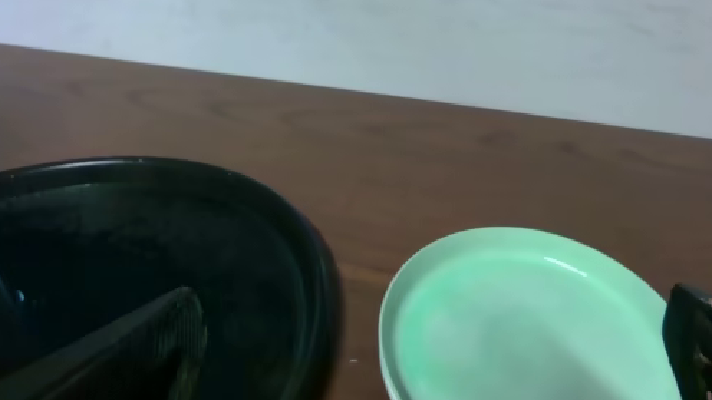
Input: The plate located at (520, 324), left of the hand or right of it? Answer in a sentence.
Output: Relative to my fingers, the plate located at (520, 324) is on my right.
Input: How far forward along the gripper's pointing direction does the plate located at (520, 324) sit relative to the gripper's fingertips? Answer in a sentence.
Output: Ignoring sideways offset, the plate located at (520, 324) is ahead of the fingertips along the approach axis by 15.7 cm.
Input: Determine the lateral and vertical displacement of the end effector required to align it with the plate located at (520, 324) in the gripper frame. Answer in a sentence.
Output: The in-plane displacement from the gripper axis to the plate located at (520, 324) amounts to 6.1 cm right and 15.3 cm down.
